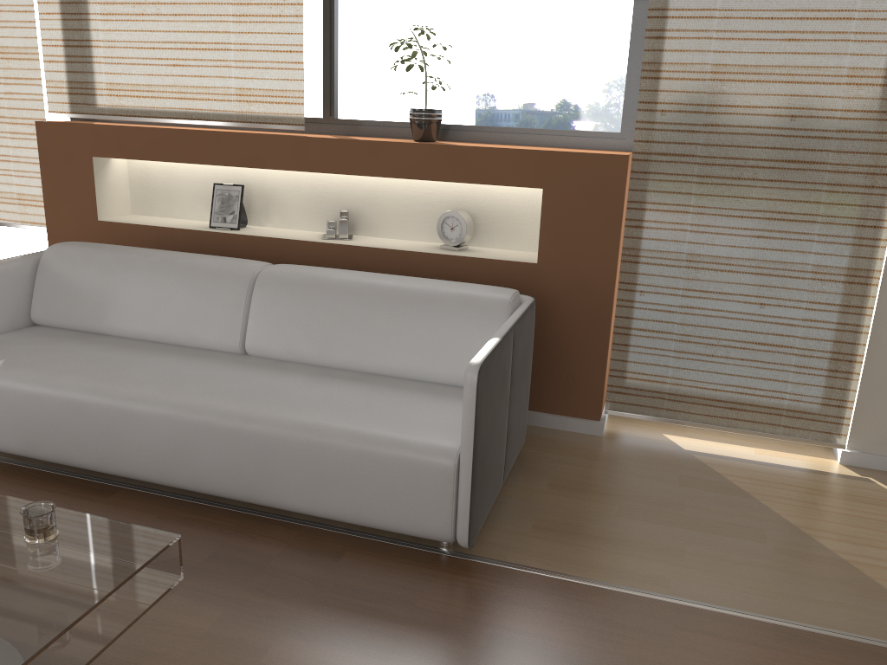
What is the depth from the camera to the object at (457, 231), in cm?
349.2
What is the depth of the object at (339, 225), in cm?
365.9
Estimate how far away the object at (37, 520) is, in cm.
188.8
